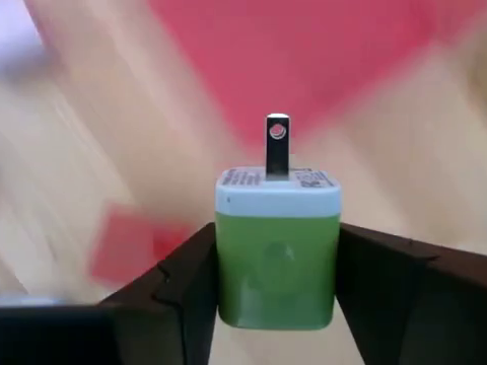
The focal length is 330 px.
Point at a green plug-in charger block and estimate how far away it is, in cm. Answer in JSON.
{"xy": [277, 202], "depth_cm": 8.1}
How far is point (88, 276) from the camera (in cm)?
22.0
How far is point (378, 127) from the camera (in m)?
0.234
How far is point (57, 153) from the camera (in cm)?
22.2
